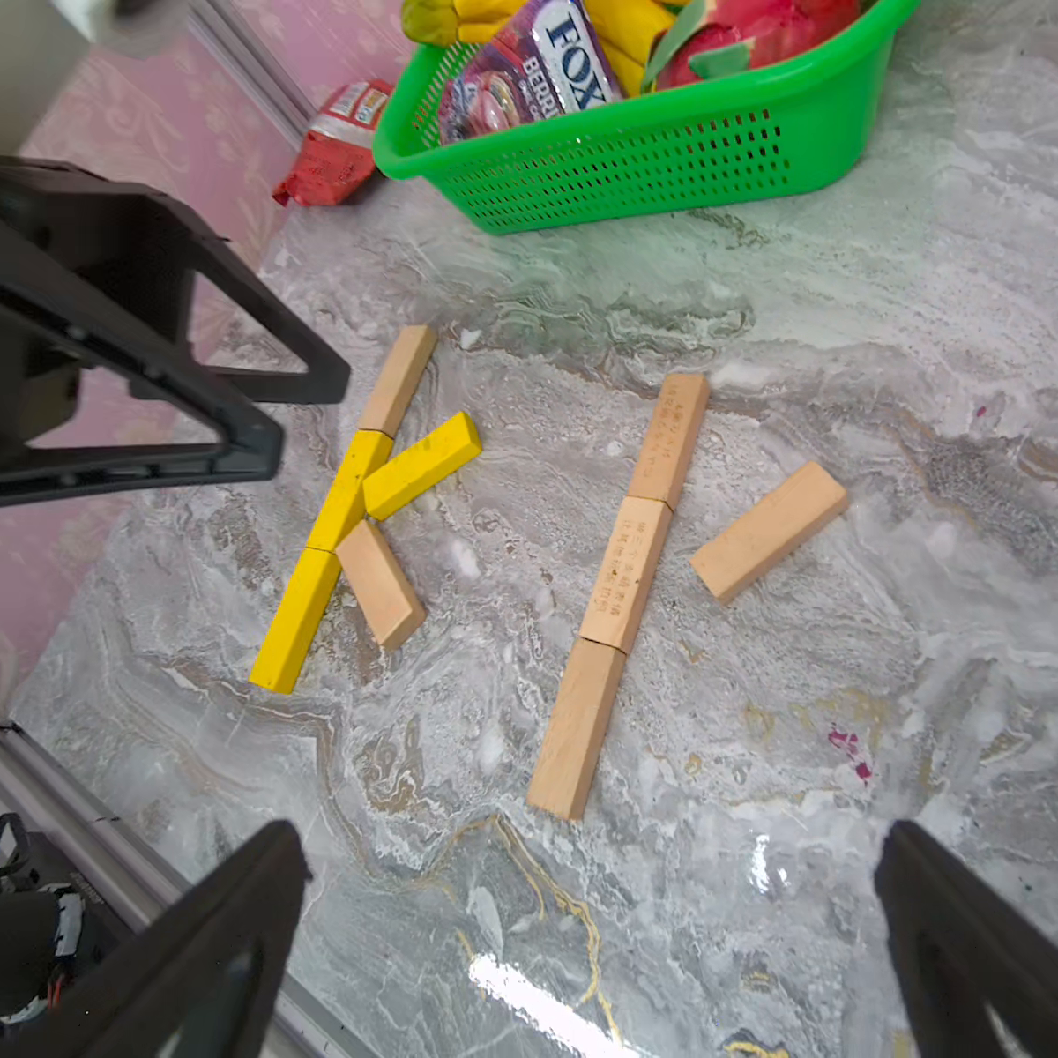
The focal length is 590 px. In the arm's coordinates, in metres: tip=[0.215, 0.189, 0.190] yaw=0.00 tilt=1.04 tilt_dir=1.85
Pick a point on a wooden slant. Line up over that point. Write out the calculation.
Wooden slant: at (383, 585)
Where the gripper would land: (779, 873)
Gap right in the picture ≈ -0.221 m
Gap up in the picture ≈ 0.147 m
Picture right, in the arm's axes = (cos(yaw), sin(yaw)) = (cos(0.00), sin(0.00)) = (1.000, 0.000)
Picture up, in the arm's axes = (-sin(yaw), cos(yaw)) = (0.000, 1.000)
Move = gap right × picture right + gap up × picture up = -0.221 × (1.000, 0.000) + 0.147 × (0.000, 1.000) = (-0.221, 0.147) m
Target = tip + move = (0.215, 0.189) + (-0.221, 0.147) = (-0.006, 0.336) m
Length of the move = √((-0.221)² + 0.147²) = 0.265 m
Lined up to begin with (within 0.02 m)? 0.265 ≥ 0.02, so no
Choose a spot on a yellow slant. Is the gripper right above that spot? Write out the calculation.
Yellow slant: at (424, 462)
Where the gripper would land: (779, 873)
Gap right in the picture ≈ -0.199 m
Gap up in the picture ≈ 0.228 m
Picture right, in the arm's axes = (cos(yaw), sin(yaw)) = (cos(0.00), sin(0.00)) = (1.000, 0.000)
Picture up, in the arm's axes = (-sin(yaw), cos(yaw)) = (0.000, 1.000)
Move = gap right × picture right + gap up × picture up = -0.199 × (1.000, 0.000) + 0.228 × (0.000, 1.000) = (-0.199, 0.228) m
Target = tip + move = (0.215, 0.189) + (-0.199, 0.228) = (0.016, 0.417) m
Length of the move = √((-0.199)² + 0.228²) = 0.303 m
Lined up (within 0.02 m)? 0.303 ≥ 0.02, so no
